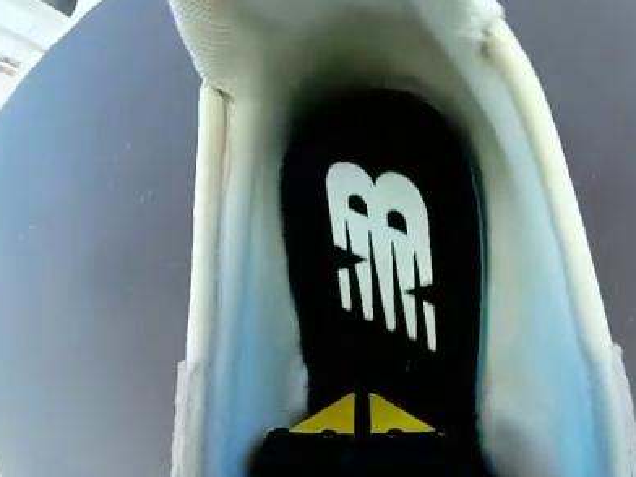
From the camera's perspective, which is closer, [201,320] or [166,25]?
[201,320]

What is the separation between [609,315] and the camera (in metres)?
0.11

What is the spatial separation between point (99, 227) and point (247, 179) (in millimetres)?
178

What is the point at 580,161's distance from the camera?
11.7 centimetres

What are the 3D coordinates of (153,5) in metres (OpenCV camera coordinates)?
(-0.143, -0.194, 0.213)

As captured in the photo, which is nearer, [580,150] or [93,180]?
[580,150]

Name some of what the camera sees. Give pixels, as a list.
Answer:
- black insole [377, 239]

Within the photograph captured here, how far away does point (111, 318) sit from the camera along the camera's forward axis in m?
0.19

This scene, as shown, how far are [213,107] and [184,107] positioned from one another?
135mm

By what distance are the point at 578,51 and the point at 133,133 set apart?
263mm

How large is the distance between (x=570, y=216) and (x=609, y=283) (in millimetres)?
110

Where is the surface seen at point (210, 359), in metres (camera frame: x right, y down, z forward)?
(-0.024, 0.026, 0.069)

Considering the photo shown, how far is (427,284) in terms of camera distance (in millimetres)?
98

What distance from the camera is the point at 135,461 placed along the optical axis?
0.598ft

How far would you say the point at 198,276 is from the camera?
0.07 meters

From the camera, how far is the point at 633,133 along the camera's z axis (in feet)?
0.35

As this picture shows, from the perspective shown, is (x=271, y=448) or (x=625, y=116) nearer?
(x=271, y=448)

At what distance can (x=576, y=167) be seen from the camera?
11.8 centimetres
